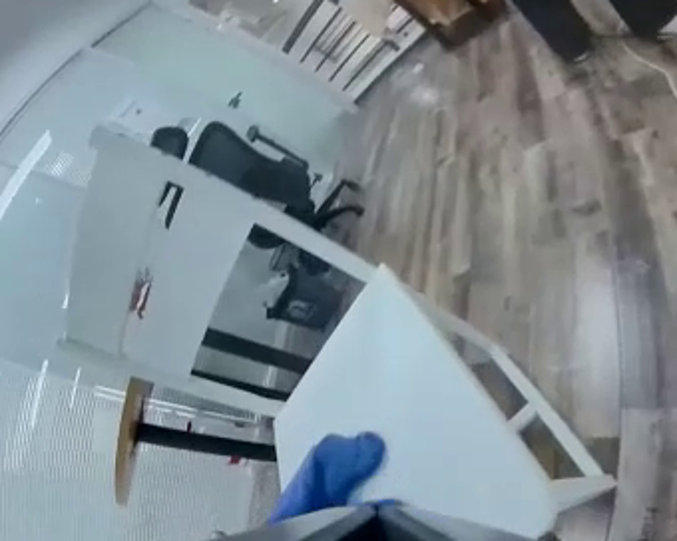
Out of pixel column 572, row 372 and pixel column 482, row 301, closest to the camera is pixel column 572, row 372.
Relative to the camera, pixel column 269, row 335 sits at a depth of 2041 mm.
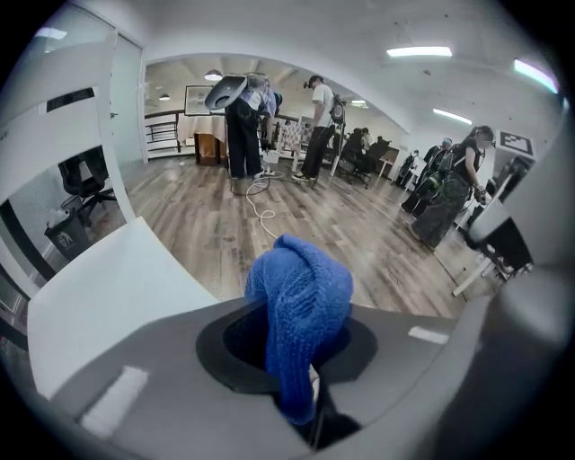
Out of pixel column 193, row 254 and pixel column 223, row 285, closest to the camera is pixel column 223, row 285.
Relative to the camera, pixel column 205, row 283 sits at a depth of 568 mm.
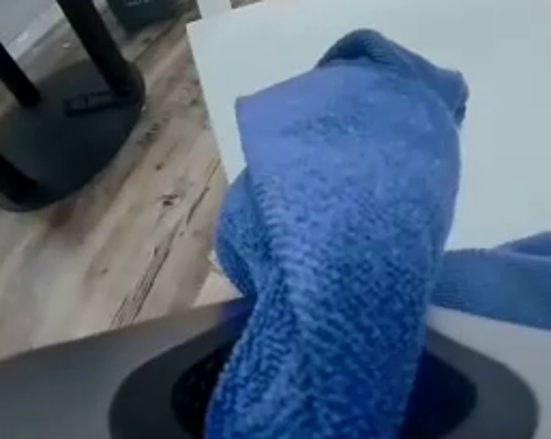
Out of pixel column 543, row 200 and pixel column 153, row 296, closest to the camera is pixel column 543, row 200.
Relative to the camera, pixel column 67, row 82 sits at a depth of 906 mm.
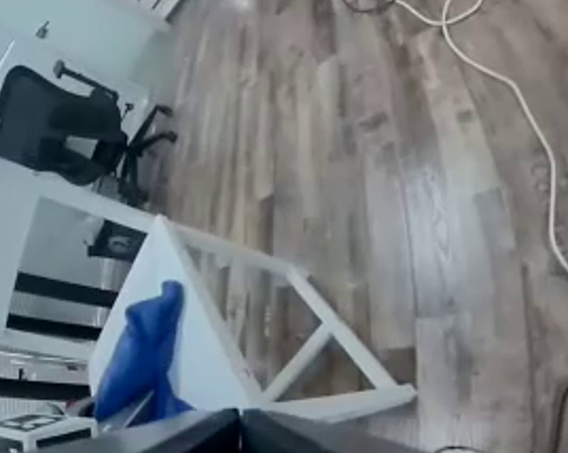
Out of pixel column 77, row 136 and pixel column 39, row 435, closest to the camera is pixel column 39, row 435.
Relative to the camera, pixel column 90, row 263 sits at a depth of 1847 mm.
